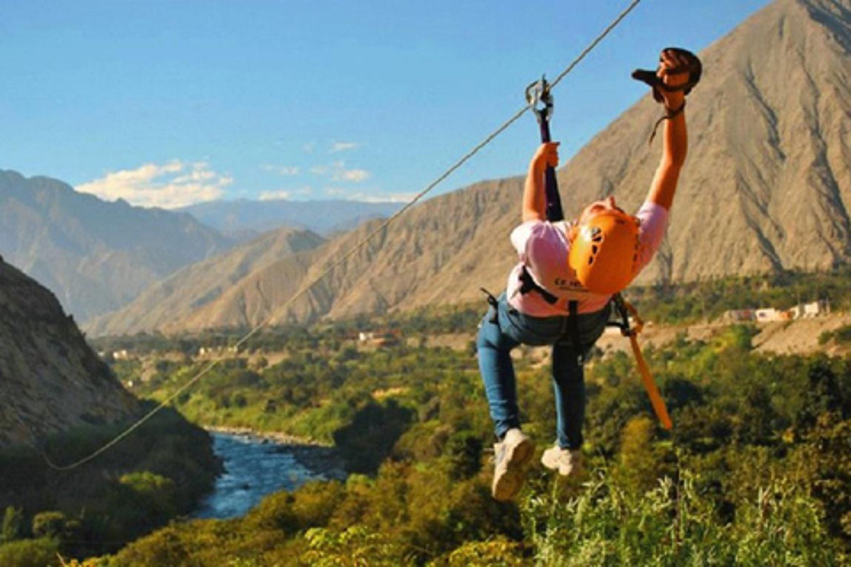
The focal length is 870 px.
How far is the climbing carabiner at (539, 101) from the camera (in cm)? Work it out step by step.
Edge pixels: (539, 78), (548, 120)
Real size ≈ 23.5 cm
Size in pixels = √((548 - 539)² + (120 - 78)²) = 43 px
Depth = focal length · real size / size in pixels = 870 · 23.5 / 43 = 475.5 cm
